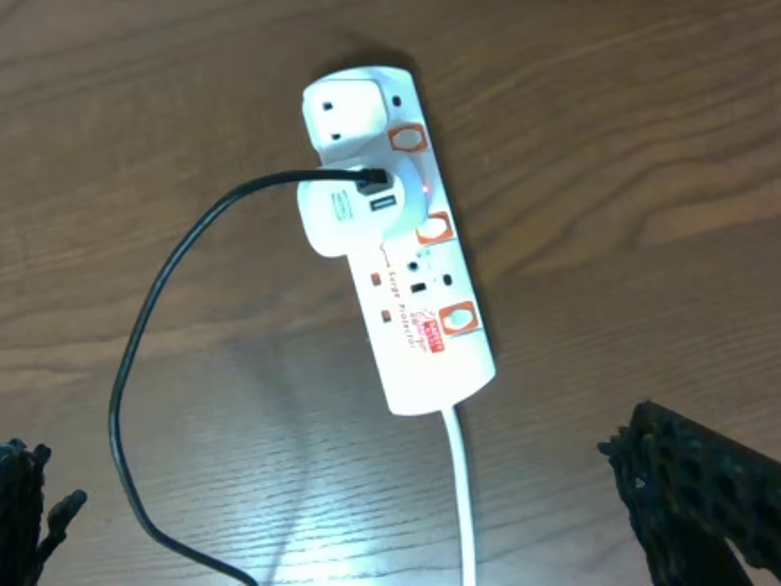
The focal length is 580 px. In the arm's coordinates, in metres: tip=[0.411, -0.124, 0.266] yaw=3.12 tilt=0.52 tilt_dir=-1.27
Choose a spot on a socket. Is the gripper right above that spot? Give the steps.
Socket: pixel (394, 264)
Where the gripper would land: (385, 346)
Offset right in the image: about 0.005 m
Offset up in the image: about 0.048 m
Image right, in the arm's axes = (cos(yaw), sin(yaw)) = (cos(3.12), sin(3.12)) = (-1.000, 0.022)
Image up, in the arm's axes = (-sin(yaw), cos(yaw)) = (-0.022, -1.000)
Move = offset right * image right + offset up * image up = 0.005 * (-1.000, 0.022) + 0.048 * (-0.022, -1.000) = (-0.006, -0.048) m
Goal = tip + move = (0.411, -0.124) + (-0.006, -0.048) = (0.405, -0.172) m
Length of the move = sqrt((-0.006)^2 + (-0.048)^2) = 0.048 m
Lined up (within 0.02 m)? 0.048 >= 0.02, so no
